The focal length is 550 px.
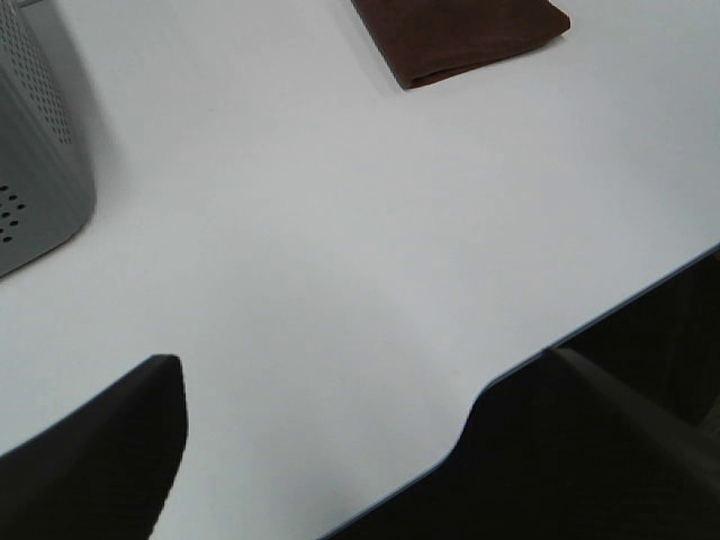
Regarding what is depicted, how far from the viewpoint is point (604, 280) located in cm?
40.2

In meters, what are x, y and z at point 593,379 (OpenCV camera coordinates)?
(0.043, 0.024, 0.101)

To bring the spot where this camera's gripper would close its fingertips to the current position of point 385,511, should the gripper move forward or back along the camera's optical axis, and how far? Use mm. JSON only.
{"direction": "forward", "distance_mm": 215}

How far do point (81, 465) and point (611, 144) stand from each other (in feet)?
1.567

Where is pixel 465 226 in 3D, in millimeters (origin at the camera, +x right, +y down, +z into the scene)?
(83, -15, 429)

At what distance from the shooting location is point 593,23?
0.549 m

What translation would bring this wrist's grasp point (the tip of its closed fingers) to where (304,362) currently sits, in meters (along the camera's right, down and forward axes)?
(-0.036, 0.048, 0.255)

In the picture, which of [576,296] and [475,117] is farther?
[475,117]

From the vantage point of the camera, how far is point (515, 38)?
0.533 metres

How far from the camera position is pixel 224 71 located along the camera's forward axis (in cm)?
53.0

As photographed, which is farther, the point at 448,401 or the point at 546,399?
the point at 448,401

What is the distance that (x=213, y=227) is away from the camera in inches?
17.16

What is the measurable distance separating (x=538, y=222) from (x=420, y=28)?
0.782 ft

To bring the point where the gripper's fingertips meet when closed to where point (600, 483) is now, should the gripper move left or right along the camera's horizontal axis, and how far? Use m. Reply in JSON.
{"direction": "right", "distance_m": 0.041}

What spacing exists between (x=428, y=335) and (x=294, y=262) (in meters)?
0.113

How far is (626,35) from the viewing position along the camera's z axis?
538 mm

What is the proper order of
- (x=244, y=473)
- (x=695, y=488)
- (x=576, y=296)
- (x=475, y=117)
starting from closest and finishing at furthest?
(x=695, y=488)
(x=244, y=473)
(x=576, y=296)
(x=475, y=117)

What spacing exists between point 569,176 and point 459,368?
0.628 feet

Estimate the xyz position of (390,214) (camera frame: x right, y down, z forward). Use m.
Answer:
(0.026, -0.025, 0.437)

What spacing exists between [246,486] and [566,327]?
0.233 metres

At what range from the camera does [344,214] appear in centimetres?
43.9

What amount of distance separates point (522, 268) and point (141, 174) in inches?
12.46

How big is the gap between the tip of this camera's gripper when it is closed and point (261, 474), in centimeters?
25.1

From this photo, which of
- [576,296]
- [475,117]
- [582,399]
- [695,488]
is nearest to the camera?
[695,488]

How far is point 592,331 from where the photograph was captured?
0.403m

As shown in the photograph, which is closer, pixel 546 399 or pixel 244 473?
pixel 546 399

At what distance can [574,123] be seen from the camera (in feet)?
1.581
